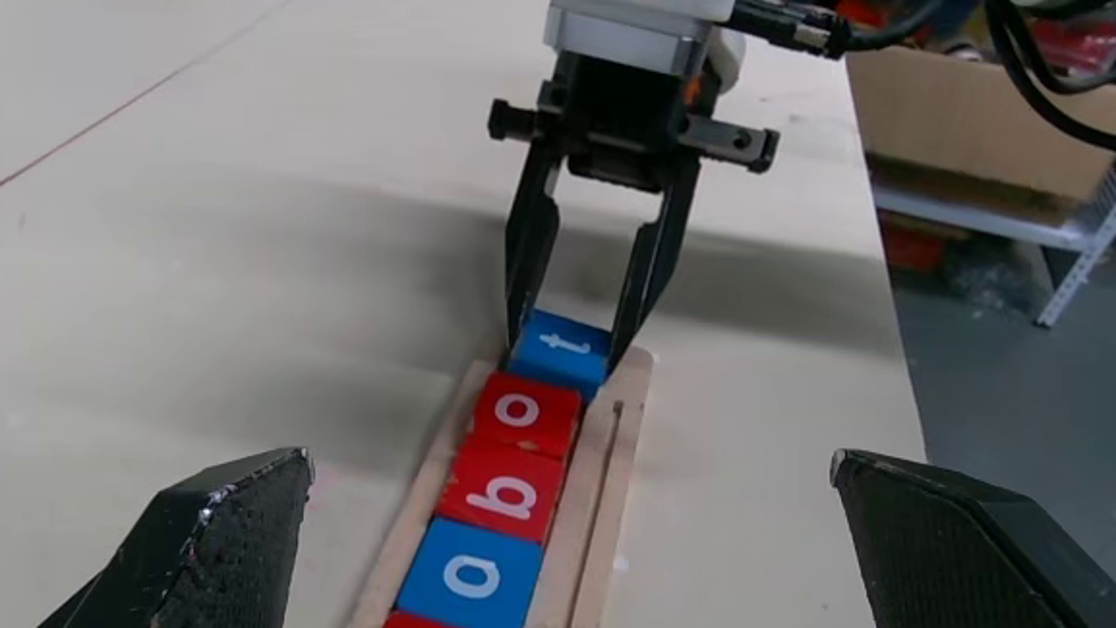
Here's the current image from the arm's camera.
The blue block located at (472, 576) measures 33 mm across.
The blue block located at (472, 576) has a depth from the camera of 208 mm.
